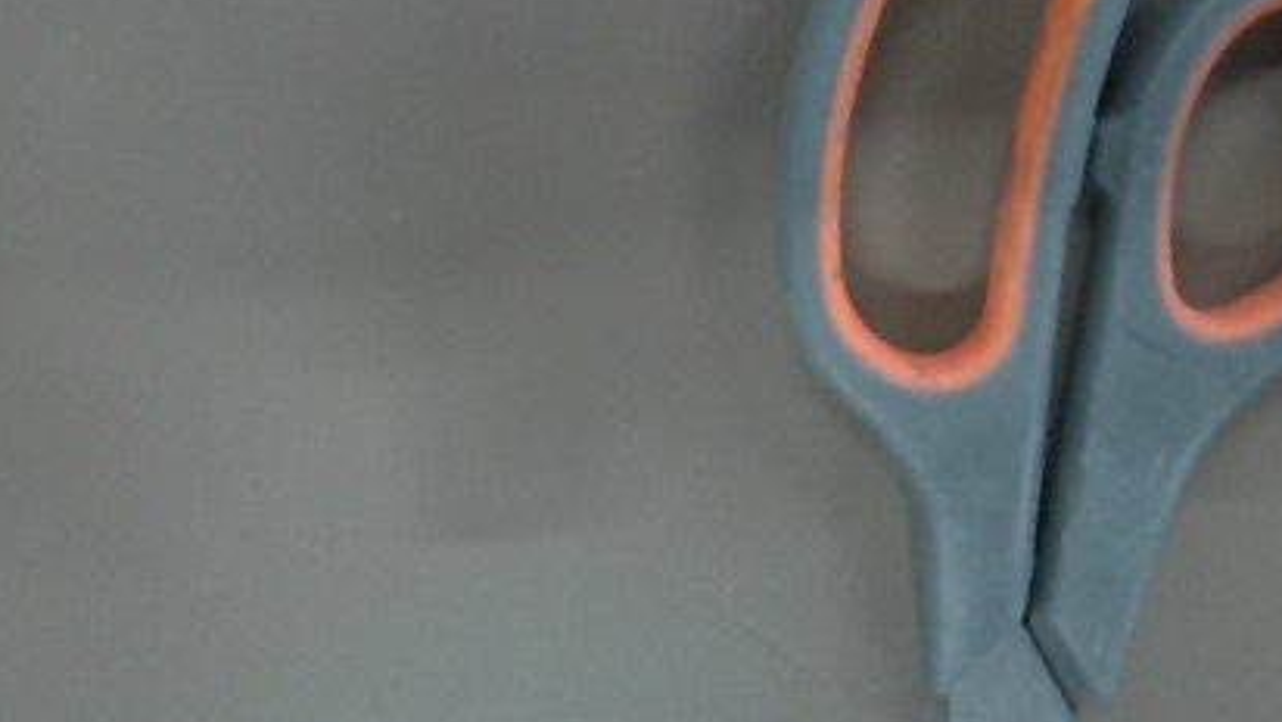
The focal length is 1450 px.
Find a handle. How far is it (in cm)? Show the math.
Position in the image: (956, 412)
Opposite edges: (783, 194), (1061, 248)
Size in pixels = √((1061 − 783)² + (248 − 194)²) = 283 px
Physical size ≈ 3.2 cm
Depth = focal length × physical size ÷ size in pixels = 1450 × 3.2 ÷ 283 = 16.4 cm
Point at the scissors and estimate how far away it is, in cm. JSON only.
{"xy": [1040, 508], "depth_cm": 17.5}
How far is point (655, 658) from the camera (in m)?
0.18
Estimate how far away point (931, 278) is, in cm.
17.5
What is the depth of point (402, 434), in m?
0.17
